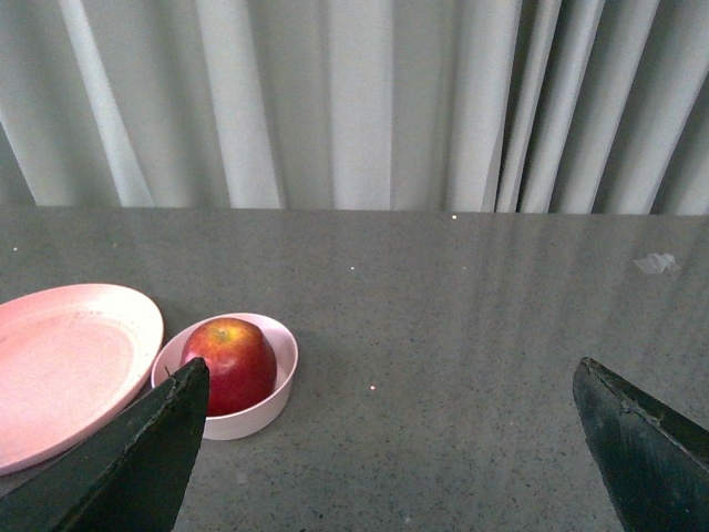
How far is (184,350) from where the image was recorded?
0.366m

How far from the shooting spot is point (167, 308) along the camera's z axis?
1.656 ft

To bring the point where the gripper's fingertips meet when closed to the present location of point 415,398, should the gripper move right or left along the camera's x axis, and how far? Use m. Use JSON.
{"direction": "right", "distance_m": 0.047}

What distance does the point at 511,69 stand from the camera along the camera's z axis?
56.5cm

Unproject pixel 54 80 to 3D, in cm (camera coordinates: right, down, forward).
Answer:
(-45.3, -28.8, 65.9)

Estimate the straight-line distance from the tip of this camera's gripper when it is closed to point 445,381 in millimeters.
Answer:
330

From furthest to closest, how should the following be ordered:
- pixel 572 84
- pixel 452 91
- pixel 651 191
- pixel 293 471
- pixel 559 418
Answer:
pixel 651 191 > pixel 452 91 > pixel 572 84 > pixel 559 418 > pixel 293 471

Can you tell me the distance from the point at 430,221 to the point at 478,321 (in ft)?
0.837

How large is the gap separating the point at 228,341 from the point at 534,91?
0.503m

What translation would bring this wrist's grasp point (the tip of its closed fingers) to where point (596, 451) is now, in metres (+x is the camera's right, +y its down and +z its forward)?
(0.043, 0.015, -0.009)

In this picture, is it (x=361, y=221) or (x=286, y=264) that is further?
(x=361, y=221)

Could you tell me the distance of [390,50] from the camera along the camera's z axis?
1.898ft

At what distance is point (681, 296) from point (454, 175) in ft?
1.097

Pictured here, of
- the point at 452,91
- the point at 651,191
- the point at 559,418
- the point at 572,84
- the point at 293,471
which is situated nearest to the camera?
the point at 293,471

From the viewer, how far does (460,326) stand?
477mm

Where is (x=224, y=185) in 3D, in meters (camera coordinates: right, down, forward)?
(-0.220, -0.144, 0.743)

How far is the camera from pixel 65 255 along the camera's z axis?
1.989ft

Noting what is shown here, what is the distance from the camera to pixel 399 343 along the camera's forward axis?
45.4 cm

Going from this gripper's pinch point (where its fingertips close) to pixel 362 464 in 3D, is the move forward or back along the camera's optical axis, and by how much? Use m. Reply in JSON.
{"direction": "forward", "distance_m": 0.239}

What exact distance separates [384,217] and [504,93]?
249 mm

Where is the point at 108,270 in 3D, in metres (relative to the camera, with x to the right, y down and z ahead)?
(-0.323, 0.000, 0.574)

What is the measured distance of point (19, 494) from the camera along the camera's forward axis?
6.1cm

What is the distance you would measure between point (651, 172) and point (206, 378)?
0.742 m

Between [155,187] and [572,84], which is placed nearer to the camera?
[572,84]

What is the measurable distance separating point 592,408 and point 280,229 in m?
0.610

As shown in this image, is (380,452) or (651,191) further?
(651,191)

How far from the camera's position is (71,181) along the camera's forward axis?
75.1 cm
